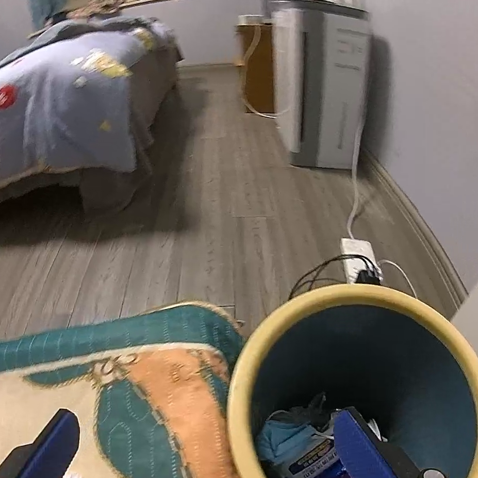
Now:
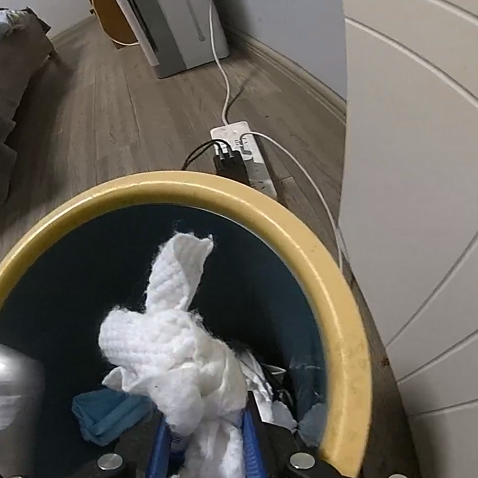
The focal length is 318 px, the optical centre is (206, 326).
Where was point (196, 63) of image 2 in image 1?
[325, 164]
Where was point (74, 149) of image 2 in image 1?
[207, 196]
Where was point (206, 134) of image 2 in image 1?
[336, 241]
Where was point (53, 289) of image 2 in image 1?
[312, 337]
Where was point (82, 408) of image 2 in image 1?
[273, 432]
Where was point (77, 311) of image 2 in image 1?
[306, 358]
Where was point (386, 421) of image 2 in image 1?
out of view
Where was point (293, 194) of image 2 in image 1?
hidden
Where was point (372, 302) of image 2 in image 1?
hidden
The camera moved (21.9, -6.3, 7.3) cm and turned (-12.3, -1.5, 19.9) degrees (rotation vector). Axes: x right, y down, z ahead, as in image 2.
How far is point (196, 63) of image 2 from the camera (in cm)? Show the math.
Match in image 1: (325, 164)
Lens distortion: too large to triangulate
Estimated depth ≈ 70.2 cm
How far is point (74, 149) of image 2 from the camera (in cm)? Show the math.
Match in image 1: (207, 196)
Lens distortion: too large to triangulate
Estimated depth ≈ 70.4 cm
